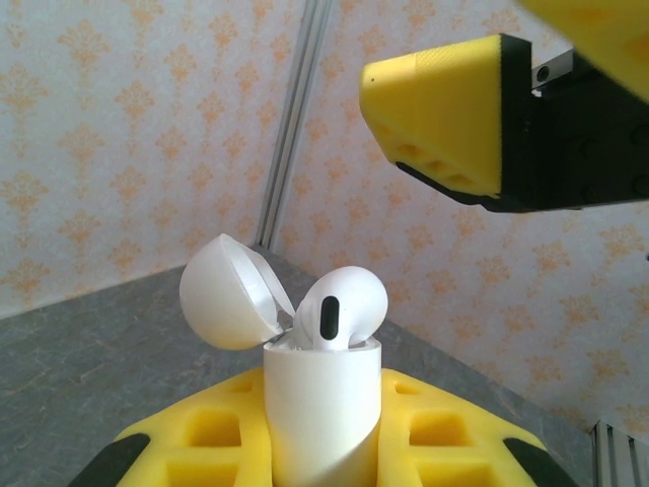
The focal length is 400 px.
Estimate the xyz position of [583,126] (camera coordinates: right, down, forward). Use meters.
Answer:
(0.091, -0.041, 0.136)

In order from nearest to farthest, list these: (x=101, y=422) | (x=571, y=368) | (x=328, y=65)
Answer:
(x=101, y=422)
(x=571, y=368)
(x=328, y=65)

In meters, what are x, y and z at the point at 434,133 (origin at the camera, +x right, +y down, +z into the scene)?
(0.038, -0.036, 0.131)

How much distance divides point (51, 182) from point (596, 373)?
85.8 cm

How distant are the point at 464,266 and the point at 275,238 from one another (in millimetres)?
434

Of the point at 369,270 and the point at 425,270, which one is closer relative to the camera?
the point at 425,270

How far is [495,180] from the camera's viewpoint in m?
0.140

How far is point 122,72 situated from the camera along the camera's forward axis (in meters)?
0.538

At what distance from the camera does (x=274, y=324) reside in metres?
0.068

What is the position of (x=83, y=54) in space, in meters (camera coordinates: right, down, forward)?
(-0.293, -0.236, 0.491)

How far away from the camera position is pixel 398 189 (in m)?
0.761

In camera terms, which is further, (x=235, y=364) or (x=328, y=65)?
(x=328, y=65)

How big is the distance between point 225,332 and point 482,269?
2.314ft

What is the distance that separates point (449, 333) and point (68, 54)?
736mm

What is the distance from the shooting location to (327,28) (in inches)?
30.48

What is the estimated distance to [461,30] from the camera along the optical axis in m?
0.649

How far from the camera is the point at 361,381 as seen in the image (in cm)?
6.3

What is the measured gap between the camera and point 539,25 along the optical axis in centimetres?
59.1

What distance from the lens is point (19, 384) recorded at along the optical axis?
435 mm

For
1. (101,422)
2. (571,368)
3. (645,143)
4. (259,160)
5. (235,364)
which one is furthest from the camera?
(259,160)

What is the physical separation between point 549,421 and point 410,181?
1.489 ft

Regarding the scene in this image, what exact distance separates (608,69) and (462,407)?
0.067 m

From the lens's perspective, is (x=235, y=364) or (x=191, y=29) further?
(x=191, y=29)
